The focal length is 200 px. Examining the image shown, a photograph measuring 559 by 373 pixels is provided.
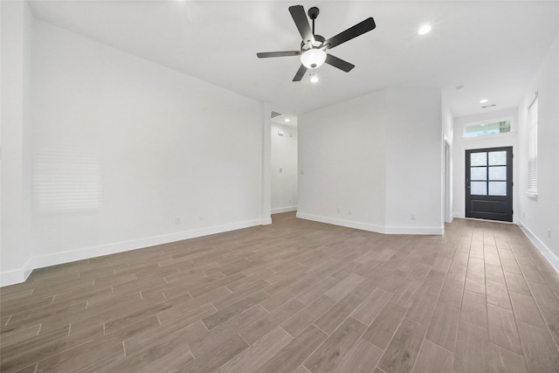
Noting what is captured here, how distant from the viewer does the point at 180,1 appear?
2180 mm

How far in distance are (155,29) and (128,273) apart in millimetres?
3163

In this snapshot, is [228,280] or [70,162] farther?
[70,162]

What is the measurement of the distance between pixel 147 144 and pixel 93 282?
2.10m

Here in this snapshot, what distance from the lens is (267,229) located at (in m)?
4.52

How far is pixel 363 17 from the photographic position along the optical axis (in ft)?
7.62

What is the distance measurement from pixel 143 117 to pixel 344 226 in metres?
4.69

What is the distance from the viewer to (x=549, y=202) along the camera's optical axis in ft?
9.47

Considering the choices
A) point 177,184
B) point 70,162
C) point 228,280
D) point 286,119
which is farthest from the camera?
point 286,119

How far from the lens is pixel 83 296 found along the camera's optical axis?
6.26 ft

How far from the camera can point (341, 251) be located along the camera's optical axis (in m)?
3.13

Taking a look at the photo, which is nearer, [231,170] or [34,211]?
[34,211]

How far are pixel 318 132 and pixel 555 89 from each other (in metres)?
3.89

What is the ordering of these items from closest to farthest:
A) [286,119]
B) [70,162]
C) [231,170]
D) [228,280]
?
[228,280] → [70,162] → [231,170] → [286,119]

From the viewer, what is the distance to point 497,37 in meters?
2.62

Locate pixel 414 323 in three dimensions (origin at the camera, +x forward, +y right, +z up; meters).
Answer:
(1.54, 1.06, -1.08)

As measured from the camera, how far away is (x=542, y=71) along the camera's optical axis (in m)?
3.15

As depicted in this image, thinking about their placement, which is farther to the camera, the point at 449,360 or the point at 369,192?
the point at 369,192

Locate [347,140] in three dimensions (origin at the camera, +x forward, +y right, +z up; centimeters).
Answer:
(487, 169, 116)

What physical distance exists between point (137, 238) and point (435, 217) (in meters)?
5.67

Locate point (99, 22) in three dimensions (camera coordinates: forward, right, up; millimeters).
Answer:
(2492, -2304, 2098)

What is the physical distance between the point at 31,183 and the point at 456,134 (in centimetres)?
943

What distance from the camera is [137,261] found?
106 inches
